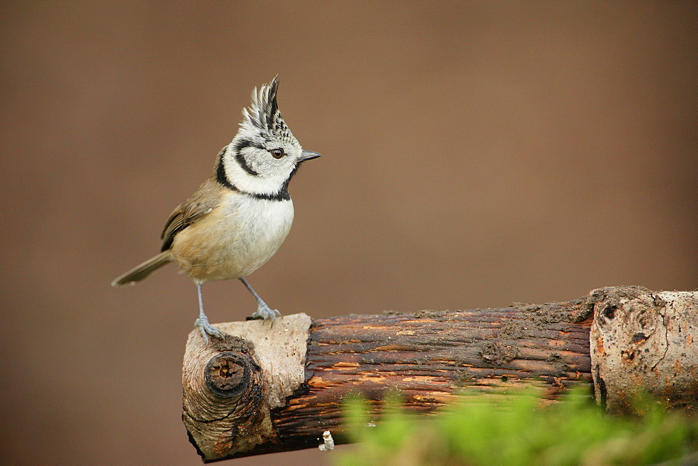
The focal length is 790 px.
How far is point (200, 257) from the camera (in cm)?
34.4
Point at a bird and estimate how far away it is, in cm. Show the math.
Location: (235, 208)
Opposite edges: (195, 326), (277, 74)
Apparent size = sqrt((277 - 195)^2 + (326 - 74)^2) = 265 px
Real size ≈ 11.7 cm
Distance = focal length * real size / apparent size = 790 * 11.7 / 265 = 34.9 cm
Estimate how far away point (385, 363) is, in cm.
28.8
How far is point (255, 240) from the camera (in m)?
0.34
